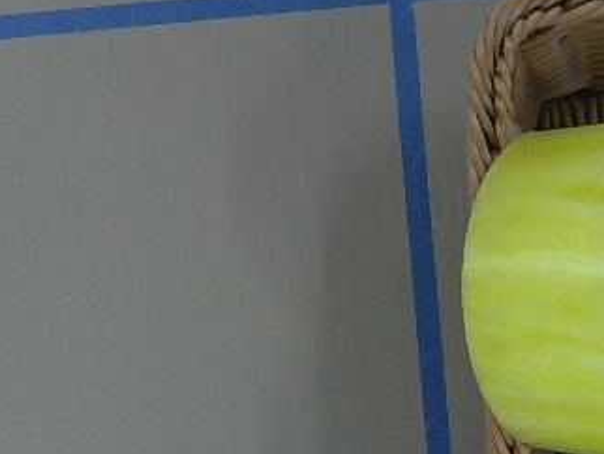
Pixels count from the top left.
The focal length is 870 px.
What's the z-distance of pixel [124, 72] from the camera, in metres? Roughly is fine. -> about 0.36 meters
What's the z-distance of pixel [415, 62] from the camera, in metres? Roughly is fine. -> about 0.37 meters
What's the z-distance of pixel [483, 301] from the camera, in metres? Roughly is fine. -> about 0.28 meters
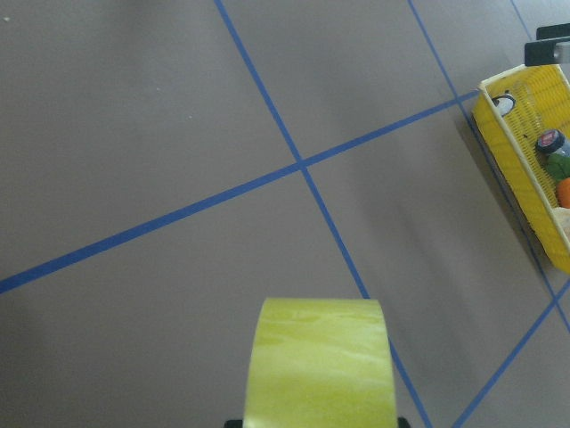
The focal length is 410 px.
What's the z-distance of pixel [13, 160] from the camera, in metres? Roughly is fine. -> about 0.37 meters
What's the z-distance of pixel [508, 265] from the camera, in metres? Roughly is fine. -> about 0.69 meters
What's the z-distance of pixel [236, 176] from the camera, in metres? Roughly is fine. -> about 0.47 meters
